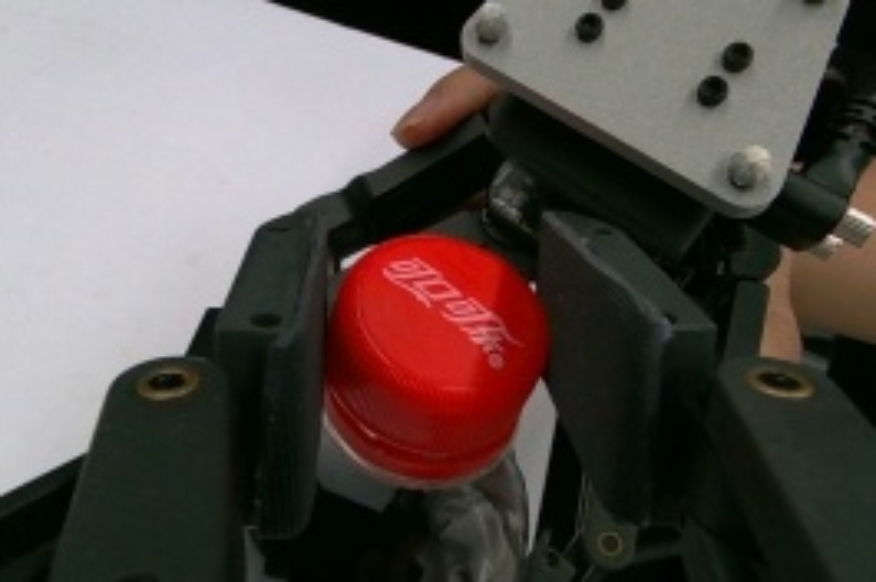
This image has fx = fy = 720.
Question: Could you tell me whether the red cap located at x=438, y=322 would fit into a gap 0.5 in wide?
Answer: no

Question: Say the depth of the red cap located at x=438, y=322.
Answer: About 100 mm.

